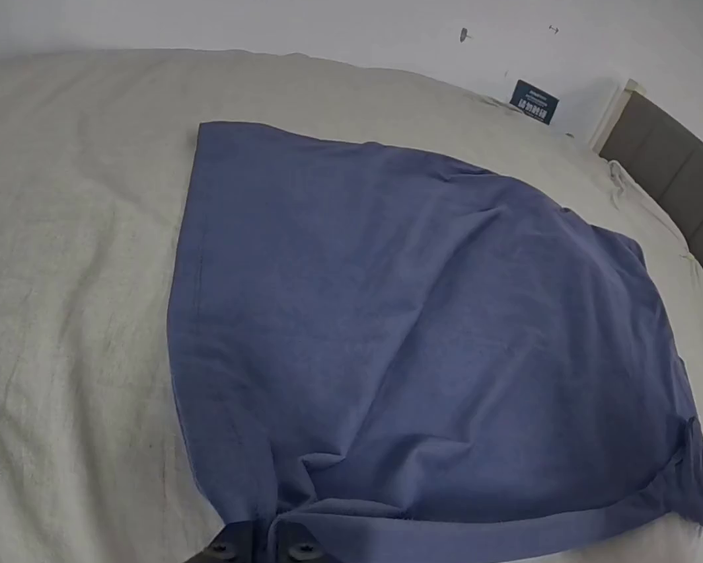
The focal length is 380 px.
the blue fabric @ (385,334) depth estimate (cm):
25.1
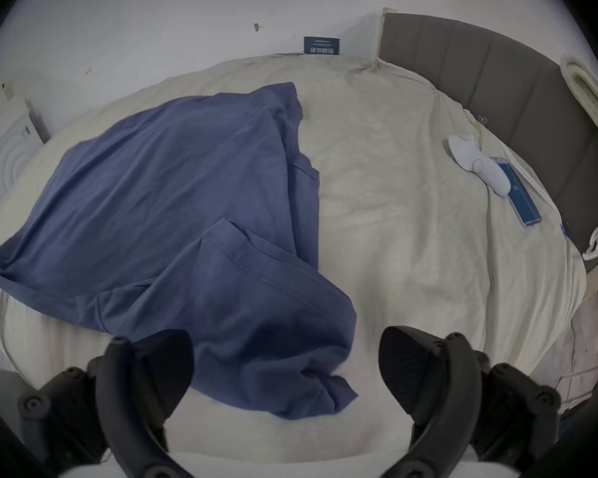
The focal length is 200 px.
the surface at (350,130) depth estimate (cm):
26.7
